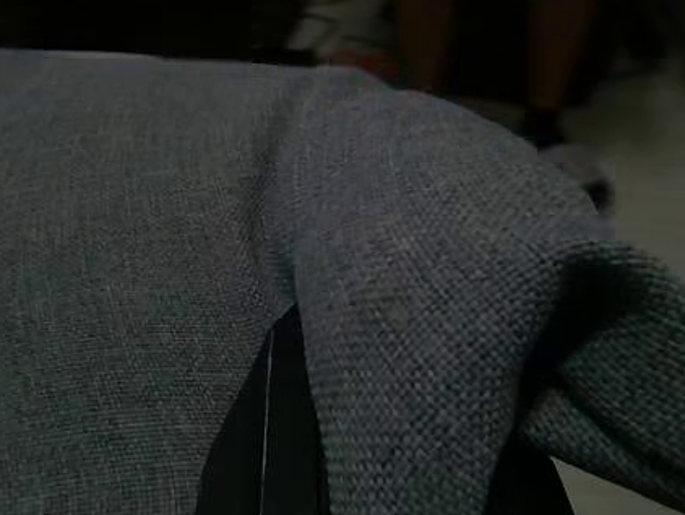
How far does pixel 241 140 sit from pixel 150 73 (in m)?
0.04

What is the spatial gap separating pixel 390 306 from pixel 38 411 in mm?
60

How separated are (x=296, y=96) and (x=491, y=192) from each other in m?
0.07

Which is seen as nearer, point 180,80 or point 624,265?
point 624,265

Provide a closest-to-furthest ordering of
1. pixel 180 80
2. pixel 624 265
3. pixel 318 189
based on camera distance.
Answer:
pixel 624 265
pixel 318 189
pixel 180 80

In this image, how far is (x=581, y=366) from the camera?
7.1 cm

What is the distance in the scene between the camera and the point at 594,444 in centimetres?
7.4

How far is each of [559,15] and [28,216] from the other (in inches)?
40.46

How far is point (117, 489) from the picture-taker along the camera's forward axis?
0.296 ft

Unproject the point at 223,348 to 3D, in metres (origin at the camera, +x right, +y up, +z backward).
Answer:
(-0.019, -0.014, -0.105)

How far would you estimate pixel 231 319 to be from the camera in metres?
0.11

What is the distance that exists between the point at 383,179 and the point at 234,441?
3.7 cm

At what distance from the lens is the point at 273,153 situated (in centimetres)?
12.7

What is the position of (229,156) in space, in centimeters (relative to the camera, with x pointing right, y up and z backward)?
(-2.2, 2.0, -12.8)

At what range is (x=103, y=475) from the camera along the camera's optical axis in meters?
0.09

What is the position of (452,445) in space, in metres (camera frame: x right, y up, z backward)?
(0.010, -0.018, -0.064)

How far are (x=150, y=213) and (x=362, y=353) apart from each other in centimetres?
6.6

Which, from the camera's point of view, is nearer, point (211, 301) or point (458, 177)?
point (458, 177)

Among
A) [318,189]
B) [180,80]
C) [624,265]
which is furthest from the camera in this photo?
[180,80]

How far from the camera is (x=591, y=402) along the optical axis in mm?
72

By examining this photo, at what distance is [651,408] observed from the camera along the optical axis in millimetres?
68

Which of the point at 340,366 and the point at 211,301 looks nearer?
the point at 340,366

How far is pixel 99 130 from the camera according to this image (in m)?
0.14
